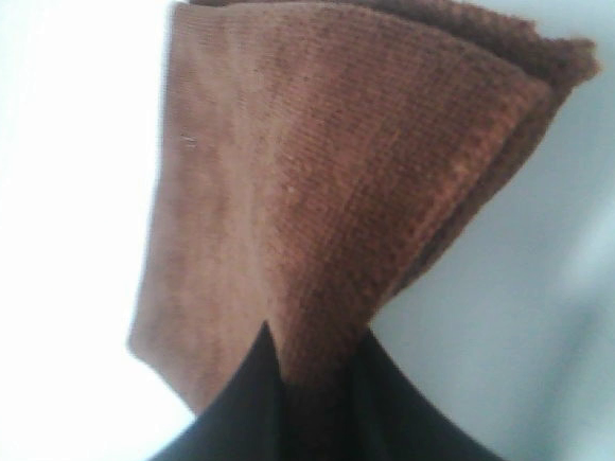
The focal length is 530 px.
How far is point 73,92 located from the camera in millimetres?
273

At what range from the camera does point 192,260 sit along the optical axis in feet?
0.750

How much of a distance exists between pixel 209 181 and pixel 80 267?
0.376 feet

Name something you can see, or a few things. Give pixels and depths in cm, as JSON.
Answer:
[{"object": "towel", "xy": [339, 163], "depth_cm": 10.4}]

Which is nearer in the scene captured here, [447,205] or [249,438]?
[249,438]

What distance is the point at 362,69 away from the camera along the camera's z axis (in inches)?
4.06

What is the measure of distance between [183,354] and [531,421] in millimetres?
140

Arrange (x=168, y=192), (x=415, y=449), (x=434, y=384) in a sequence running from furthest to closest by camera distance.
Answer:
(x=168, y=192)
(x=434, y=384)
(x=415, y=449)

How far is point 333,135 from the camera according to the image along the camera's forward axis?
0.346 feet

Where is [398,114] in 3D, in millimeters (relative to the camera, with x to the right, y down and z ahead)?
(17, -21, 97)

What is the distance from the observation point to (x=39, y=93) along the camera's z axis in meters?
0.289

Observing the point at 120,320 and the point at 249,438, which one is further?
the point at 120,320

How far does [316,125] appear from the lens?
0.109 metres

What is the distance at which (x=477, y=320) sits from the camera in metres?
0.164

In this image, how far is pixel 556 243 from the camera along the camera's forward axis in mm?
150

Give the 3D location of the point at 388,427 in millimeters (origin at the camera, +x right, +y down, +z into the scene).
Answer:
(11, 28, 76)

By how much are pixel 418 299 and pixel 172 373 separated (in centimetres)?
12.2

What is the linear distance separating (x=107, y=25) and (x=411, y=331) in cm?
19.8
